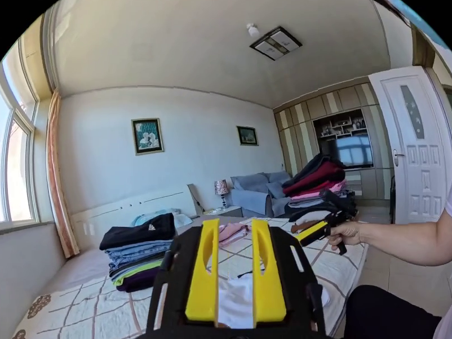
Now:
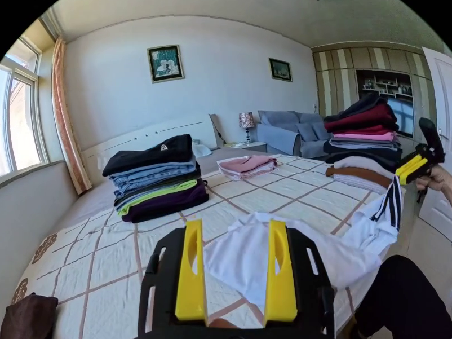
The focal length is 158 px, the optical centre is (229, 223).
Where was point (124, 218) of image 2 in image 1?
[118, 287]
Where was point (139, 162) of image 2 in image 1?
[131, 239]
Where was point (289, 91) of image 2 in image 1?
[257, 154]
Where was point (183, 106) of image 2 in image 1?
[164, 178]
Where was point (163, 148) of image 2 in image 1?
[150, 227]
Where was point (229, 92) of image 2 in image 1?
[203, 163]
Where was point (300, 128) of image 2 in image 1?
[270, 188]
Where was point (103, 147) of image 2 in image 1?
[90, 214]
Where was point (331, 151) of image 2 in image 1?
[292, 212]
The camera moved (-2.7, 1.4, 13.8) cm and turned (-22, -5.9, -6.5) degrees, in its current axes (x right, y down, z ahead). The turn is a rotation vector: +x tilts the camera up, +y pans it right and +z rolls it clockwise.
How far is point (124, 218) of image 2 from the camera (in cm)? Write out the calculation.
Same point in image 1: (118, 287)
Lens distortion: too large to triangulate
Depth by eye ≈ 63.0 cm
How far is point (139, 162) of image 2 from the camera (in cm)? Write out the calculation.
Same point in image 1: (131, 239)
Lens distortion: too large to triangulate
Depth by eye ≈ 54.4 cm
